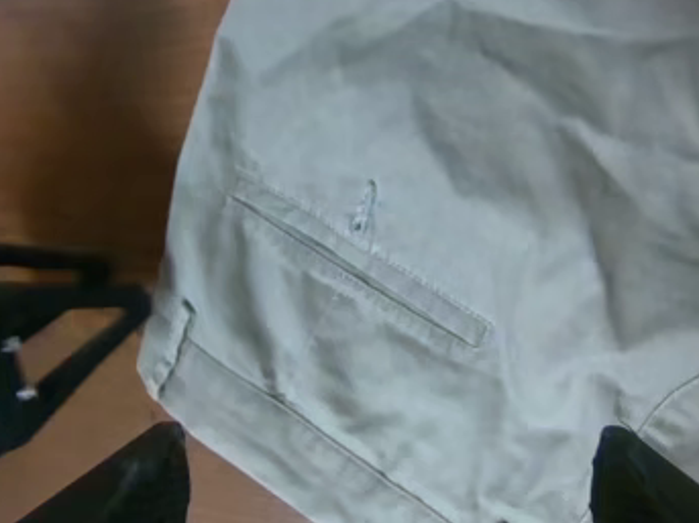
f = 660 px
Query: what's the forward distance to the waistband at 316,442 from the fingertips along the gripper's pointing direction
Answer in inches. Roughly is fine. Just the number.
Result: 6
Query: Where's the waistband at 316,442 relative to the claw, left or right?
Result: left
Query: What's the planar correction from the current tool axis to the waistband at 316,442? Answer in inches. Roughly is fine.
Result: left 1, then down 6
